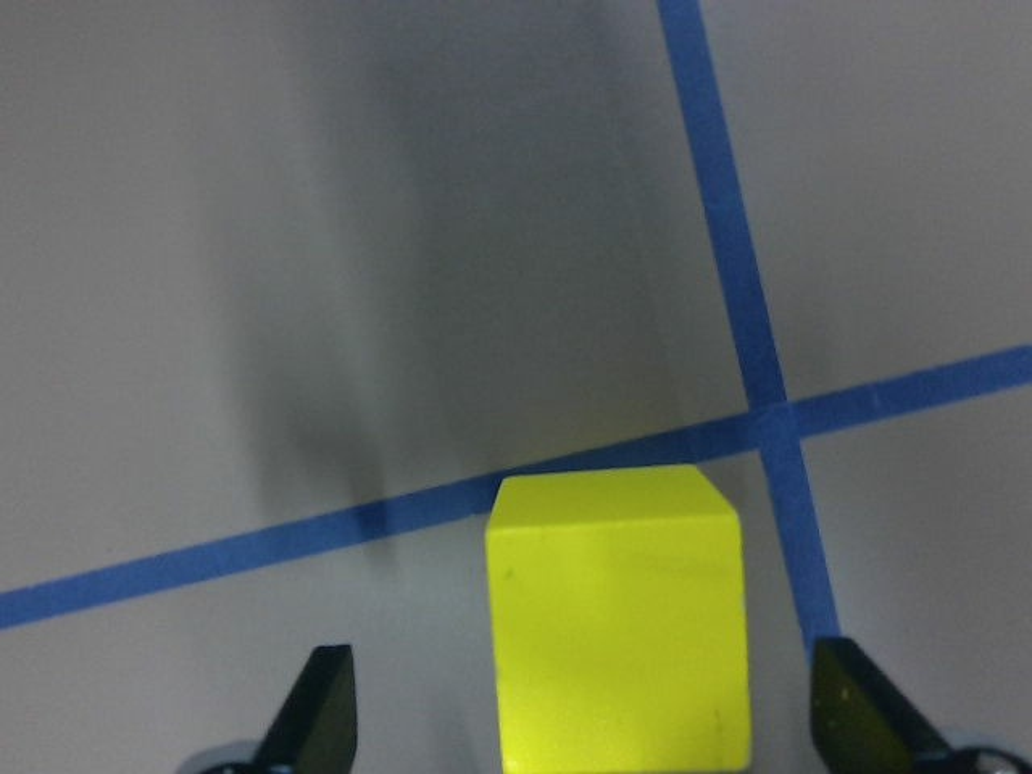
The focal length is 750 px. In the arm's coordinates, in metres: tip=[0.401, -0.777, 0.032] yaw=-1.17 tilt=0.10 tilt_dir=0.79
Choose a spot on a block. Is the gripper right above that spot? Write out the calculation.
Block: pixel (618, 584)
Going straight down, the gripper lands at: (578, 658)
Error right in the image ≈ 0.007 m
Error up in the image ≈ 0.020 m
Image right, in the arm's axes = (cos(yaw), sin(yaw)) = (cos(-1.17), sin(-1.17)) = (0.390, -0.921)
Image up, in the arm's axes = (-sin(yaw), cos(yaw)) = (0.921, 0.390)
Move = error right × image right + error up × image up = 0.007 × (0.390, -0.921) + 0.020 × (0.921, 0.390) = (0.021, 0.001) m
New position = tip + move = (0.401, -0.777) + (0.021, 0.001) = (0.422, -0.776) m
Distance to move = √(0.021² + 0.001²) = 0.021 m
Lined up (within 0.02 m)? 0.021 ≥ 0.02, so no
